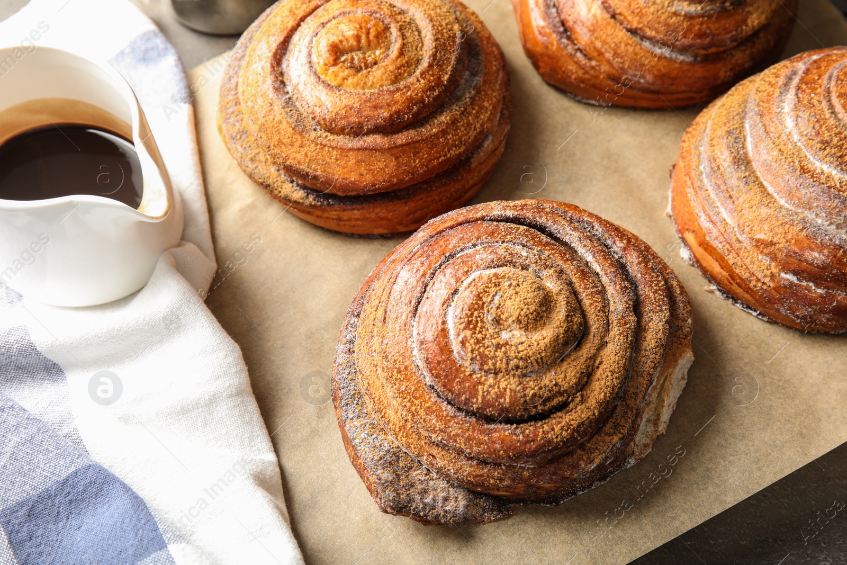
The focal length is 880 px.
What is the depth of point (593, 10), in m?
0.320
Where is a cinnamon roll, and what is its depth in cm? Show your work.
Location: (508, 360)
Edges: (345, 441), (676, 279)
Span in the image = √((676 − 345)² + (441 − 279)²) = 369 px
Real span ≈ 11.0 cm
Distance = focal length × real span ÷ span in the image = 880 × 11.0 ÷ 369 = 26.2 cm
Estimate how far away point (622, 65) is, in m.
0.326
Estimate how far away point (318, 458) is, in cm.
30.5
